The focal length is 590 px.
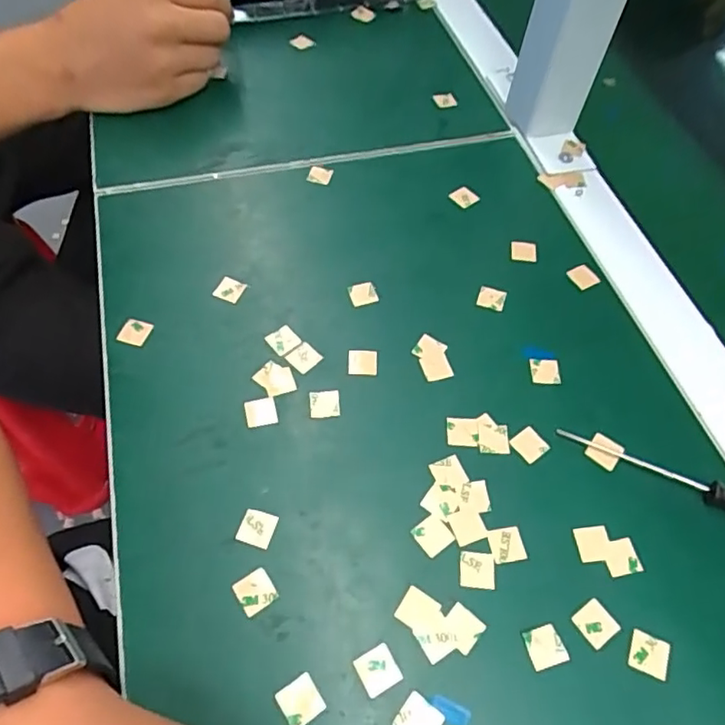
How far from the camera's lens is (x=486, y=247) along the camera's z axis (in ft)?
1.212

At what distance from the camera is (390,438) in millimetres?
298

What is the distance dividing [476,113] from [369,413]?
0.909ft

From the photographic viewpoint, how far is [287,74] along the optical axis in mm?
458

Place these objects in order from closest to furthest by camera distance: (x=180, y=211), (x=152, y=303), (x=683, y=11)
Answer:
(x=152, y=303) < (x=180, y=211) < (x=683, y=11)

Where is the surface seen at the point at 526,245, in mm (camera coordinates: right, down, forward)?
(104, -74, 375)

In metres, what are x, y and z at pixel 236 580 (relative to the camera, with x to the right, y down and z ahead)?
(-0.055, 0.096, 0.259)

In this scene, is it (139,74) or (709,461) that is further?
(139,74)

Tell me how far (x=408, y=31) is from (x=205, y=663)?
1.654 feet

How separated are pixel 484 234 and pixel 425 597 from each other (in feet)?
0.741

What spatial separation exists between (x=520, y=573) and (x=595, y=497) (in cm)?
5.5

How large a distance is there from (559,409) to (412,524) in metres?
0.102

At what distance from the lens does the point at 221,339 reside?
1.075ft

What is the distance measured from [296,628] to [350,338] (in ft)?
0.500

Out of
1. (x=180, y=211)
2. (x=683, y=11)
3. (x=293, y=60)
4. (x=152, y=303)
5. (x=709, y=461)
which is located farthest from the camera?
(x=683, y=11)

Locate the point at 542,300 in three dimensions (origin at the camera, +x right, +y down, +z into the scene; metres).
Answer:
(0.108, -0.037, 0.354)

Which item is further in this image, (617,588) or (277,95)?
(277,95)

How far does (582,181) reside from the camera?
16.13 inches

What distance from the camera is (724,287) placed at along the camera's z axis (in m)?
0.816

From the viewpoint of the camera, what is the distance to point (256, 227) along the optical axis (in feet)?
1.248

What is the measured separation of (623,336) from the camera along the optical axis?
334 mm

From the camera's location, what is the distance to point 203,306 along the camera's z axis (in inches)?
13.38

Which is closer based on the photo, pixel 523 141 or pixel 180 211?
pixel 180 211
